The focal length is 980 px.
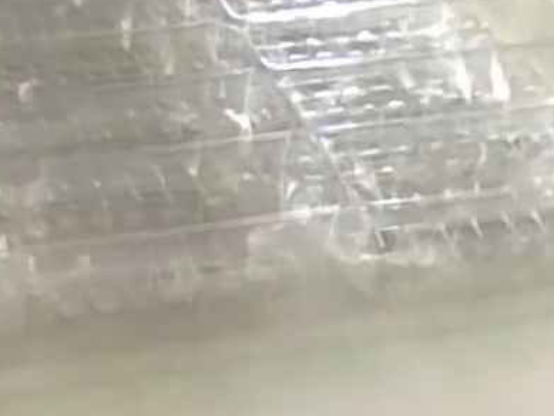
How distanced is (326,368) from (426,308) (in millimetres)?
58

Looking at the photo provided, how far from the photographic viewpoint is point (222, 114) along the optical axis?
1.629 ft

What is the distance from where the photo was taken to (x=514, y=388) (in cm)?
42.3

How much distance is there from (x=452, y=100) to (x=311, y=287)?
0.148 meters

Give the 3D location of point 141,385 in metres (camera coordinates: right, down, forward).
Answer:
(-0.055, 0.072, 0.397)

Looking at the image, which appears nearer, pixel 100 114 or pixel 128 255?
pixel 128 255

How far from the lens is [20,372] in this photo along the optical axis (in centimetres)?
39.1

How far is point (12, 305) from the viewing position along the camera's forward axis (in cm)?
39.6

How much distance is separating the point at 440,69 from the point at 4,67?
23.1 centimetres

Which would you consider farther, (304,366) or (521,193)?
(521,193)

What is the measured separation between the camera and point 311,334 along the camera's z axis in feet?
1.404

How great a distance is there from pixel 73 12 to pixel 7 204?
6.55 inches

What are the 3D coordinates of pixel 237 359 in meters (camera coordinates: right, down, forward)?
(-0.017, 0.063, 0.416)

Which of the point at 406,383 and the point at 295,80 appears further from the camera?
the point at 295,80

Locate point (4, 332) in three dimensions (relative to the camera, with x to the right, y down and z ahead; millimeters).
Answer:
(-113, 53, 397)

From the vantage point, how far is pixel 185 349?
412mm

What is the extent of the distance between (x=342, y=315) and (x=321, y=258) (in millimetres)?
32

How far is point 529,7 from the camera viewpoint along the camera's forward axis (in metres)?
0.536

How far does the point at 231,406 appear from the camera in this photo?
40.0 centimetres

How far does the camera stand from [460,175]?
0.464 metres
